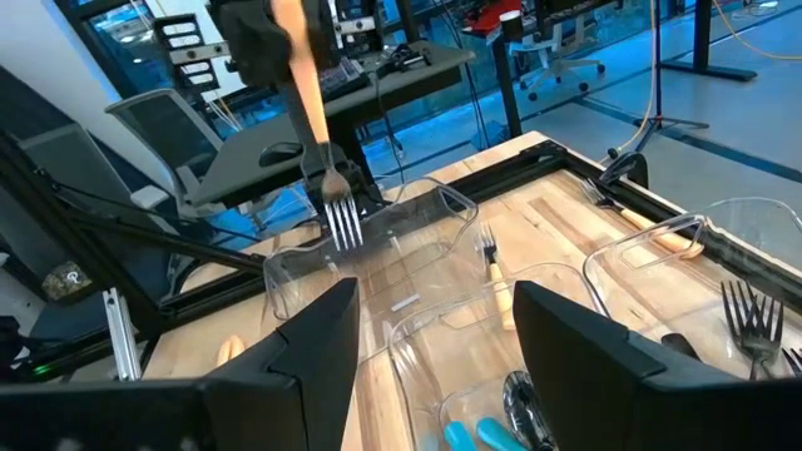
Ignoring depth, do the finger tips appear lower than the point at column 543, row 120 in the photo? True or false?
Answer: True.
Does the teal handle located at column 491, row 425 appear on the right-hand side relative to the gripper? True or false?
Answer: True.
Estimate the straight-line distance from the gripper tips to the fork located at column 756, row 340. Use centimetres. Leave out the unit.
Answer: 38
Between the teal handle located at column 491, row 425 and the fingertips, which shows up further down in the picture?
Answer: The teal handle located at column 491, row 425.
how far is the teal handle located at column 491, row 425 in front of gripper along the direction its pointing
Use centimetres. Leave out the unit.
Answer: 18
